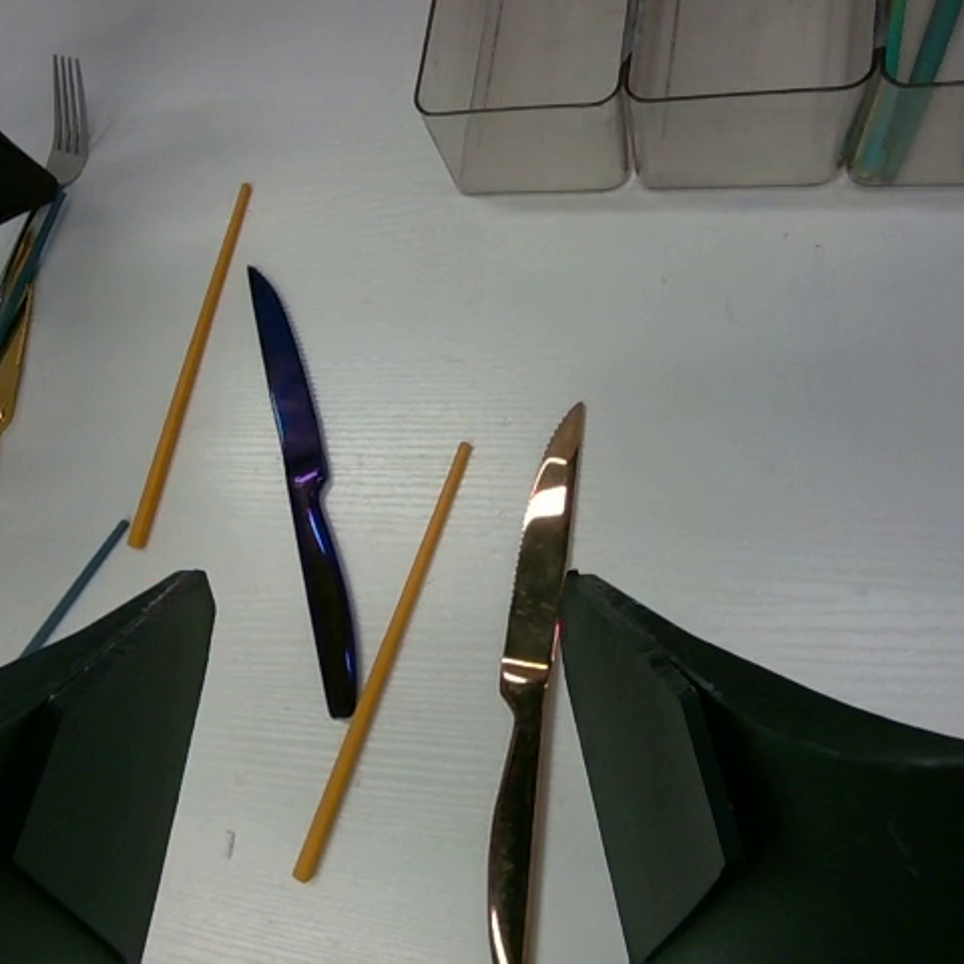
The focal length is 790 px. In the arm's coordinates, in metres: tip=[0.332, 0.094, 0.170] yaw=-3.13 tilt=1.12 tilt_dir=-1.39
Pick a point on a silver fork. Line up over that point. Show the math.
Silver fork: at (69, 155)
Going straight down, the gripper lands at: (531, 630)
Offset right in the image ~ -0.242 m
Offset up in the image ~ 0.264 m
Image right, in the arm's axes = (cos(yaw), sin(yaw)) = (cos(-3.13), sin(-3.13)) = (-1.000, -0.012)
Image up, in the arm's axes = (-sin(yaw), cos(yaw)) = (0.012, -1.000)
Move = offset right * image right + offset up * image up = -0.242 * (-1.000, -0.012) + 0.264 * (0.012, -1.000) = (0.245, -0.261) m
Target = tip + move = (0.332, 0.094) + (0.245, -0.261) = (0.577, -0.167) m
Distance to move = sqrt(0.245**2 + (-0.261)**2) = 0.358 m
Lined up before moving (within 0.02 m)? 0.358 >= 0.02, so no
